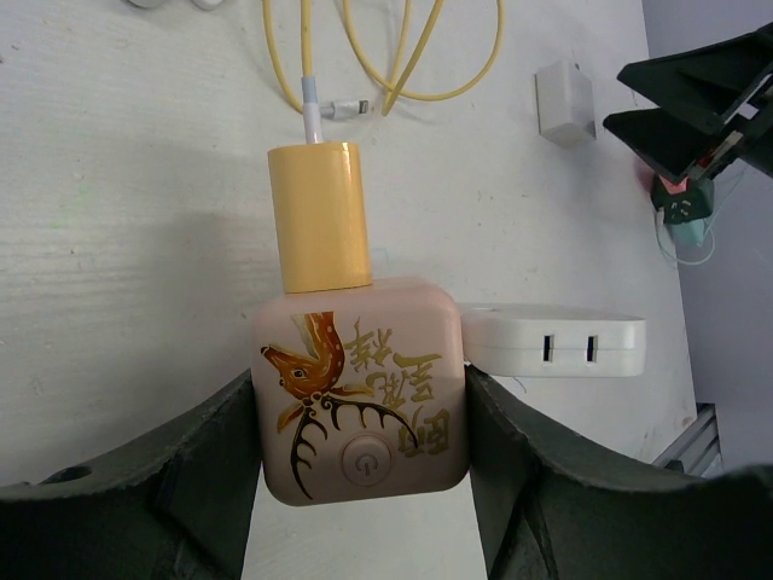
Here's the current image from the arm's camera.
- Seen from the camera, is the motion left or right when the hand shifts sideways from where the yellow cylindrical plug is to where the white adapter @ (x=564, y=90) is?
- Right.
- After exchanging the positions of the yellow cylindrical plug and the white adapter, would the camera see the white adapter as the nearer of the two?
- Yes.
- After turning the image 90 degrees counterclockwise, is the yellow cylindrical plug below or above the white adapter?
- Below.
- Looking from the bottom of the picture upward, is the yellow cylindrical plug seen earlier than the white adapter?
- Yes.
